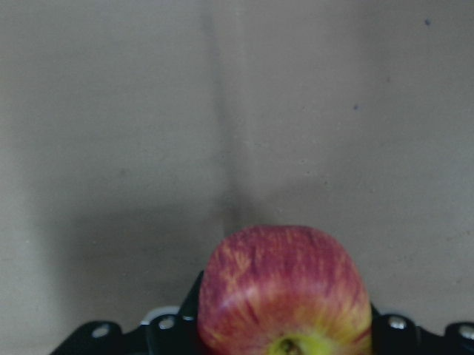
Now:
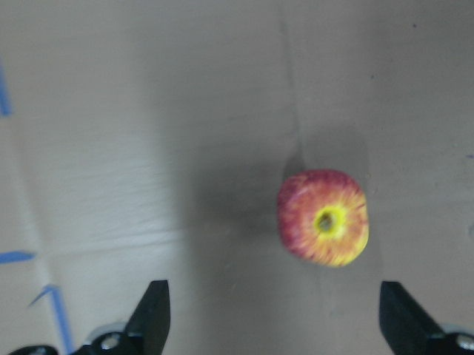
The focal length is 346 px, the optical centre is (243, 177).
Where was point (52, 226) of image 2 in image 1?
out of view
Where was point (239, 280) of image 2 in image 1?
out of view
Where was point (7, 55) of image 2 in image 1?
out of view
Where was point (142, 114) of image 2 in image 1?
[21, 154]
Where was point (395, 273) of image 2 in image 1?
out of view
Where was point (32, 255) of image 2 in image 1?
out of view
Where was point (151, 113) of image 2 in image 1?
[35, 153]
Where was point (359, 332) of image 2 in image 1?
out of view
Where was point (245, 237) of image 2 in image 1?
hidden
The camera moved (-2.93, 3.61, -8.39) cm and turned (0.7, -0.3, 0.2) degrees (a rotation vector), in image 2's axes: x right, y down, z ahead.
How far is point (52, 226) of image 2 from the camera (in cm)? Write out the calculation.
Same point in image 1: out of view, so can't triangulate
Depth by eye ≈ 25.6 cm
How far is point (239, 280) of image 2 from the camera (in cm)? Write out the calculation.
Same point in image 1: out of view, so can't triangulate
Depth by eye ≈ 26.4 cm
